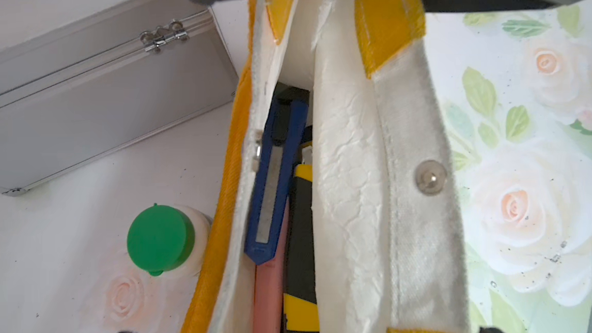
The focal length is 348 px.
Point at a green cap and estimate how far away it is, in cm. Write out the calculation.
Location: (162, 240)
Endpoints: (132, 222), (189, 256)
Apparent span = sqrt((189 - 132)^2 + (256 - 222)^2) = 66 px
Physical span: about 4.2 cm
Depth = focal length * physical span / apparent span = 348 * 4.2 / 66 = 22.1 cm
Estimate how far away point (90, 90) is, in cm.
26.7
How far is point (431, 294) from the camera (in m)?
0.120
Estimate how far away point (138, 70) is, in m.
0.270
